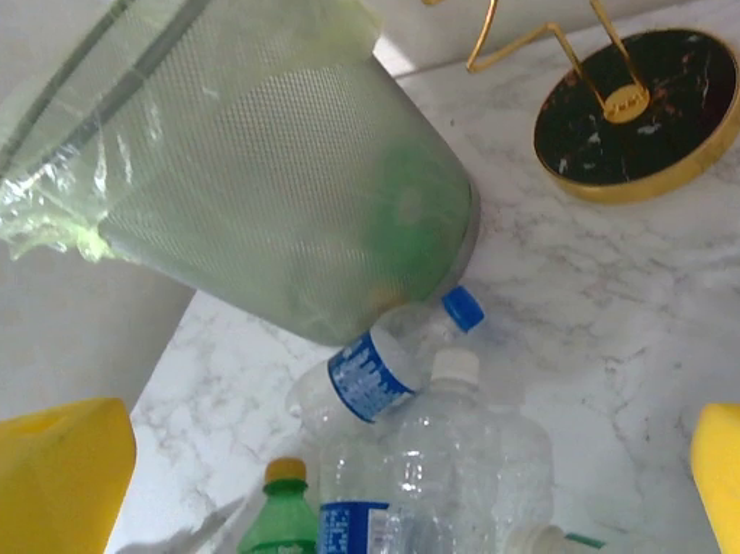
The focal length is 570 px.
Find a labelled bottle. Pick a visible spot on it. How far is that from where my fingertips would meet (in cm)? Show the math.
Where the fingertips would meet: at (413, 431), depth ≈ 9.3 cm
Labelled bottle: at (383, 369), depth ≈ 39.0 cm
Ahead = object depth - fingertip depth = 39.0 - 9.3 = 29.7 cm
Right of the fingertips ≈ -1.9 cm
Down from the fingertips ≈ 7.2 cm
Straight-line distance = √(ahead² + right² + down²) = √(29.7² + (-1.9)² + 7.2²) = 30.6 cm
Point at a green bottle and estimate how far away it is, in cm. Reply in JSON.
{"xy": [286, 525], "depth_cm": 37.0}
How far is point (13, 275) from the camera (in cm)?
63.7
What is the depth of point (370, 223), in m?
0.39
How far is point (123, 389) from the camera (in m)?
0.72
